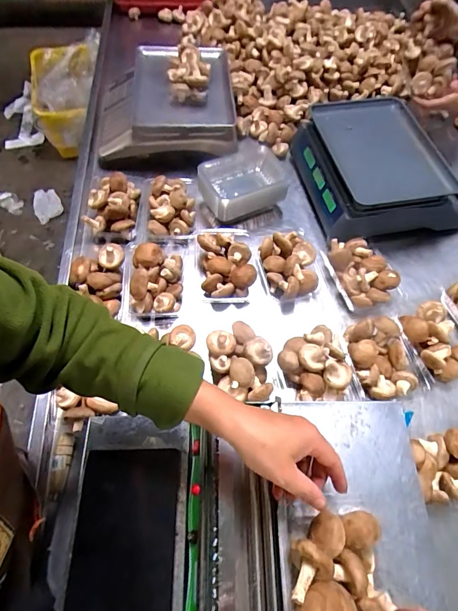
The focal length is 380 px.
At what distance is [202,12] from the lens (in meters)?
1.261

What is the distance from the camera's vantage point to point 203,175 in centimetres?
83.0

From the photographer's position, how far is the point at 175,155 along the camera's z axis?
93.0 cm

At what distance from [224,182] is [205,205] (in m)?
0.069

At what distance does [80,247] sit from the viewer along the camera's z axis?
0.804 m

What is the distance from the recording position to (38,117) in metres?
1.861

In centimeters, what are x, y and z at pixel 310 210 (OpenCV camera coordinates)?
(20.3, -23.7, 94.4)

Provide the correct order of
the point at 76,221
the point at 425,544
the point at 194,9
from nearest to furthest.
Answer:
the point at 425,544, the point at 76,221, the point at 194,9

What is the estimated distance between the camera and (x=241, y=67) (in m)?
1.130

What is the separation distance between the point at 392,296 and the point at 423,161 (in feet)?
1.047

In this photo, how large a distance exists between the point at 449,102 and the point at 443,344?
587mm

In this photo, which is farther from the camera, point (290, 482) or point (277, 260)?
point (277, 260)

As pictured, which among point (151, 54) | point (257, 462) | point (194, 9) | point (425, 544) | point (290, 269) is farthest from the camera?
point (194, 9)

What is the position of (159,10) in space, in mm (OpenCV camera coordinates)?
(-239, -1016, 1307)

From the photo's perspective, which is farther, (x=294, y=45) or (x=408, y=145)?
(x=294, y=45)

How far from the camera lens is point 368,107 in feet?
2.974

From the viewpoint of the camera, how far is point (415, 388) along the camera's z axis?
2.224 feet

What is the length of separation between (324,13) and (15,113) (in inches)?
74.12

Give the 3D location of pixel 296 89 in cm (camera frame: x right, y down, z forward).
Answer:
(19.0, -60.7, 106.4)

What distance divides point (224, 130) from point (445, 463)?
0.820 metres

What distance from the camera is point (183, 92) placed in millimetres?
917

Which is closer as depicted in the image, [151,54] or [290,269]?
[290,269]

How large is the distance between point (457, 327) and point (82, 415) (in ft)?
2.300
